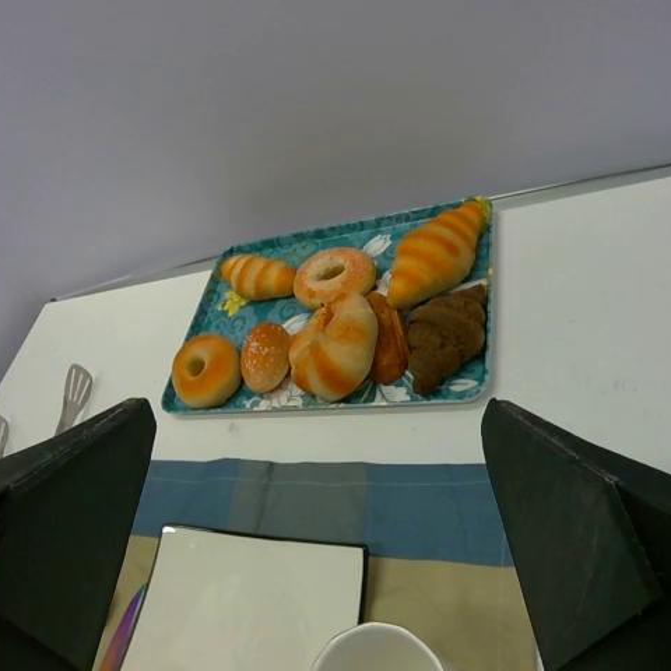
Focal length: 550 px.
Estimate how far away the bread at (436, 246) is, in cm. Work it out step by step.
True size: about 7.1 cm
Endpoints: (425, 224), (456, 286)
Apparent size = sqrt((456 - 425)^2 + (286 - 224)^2) = 69 px
Depth = focal length * true size / apparent size = 550 * 7.1 / 69 = 56.6 cm
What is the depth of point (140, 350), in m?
0.748
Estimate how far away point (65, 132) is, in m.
0.678
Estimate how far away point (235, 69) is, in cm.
57.3
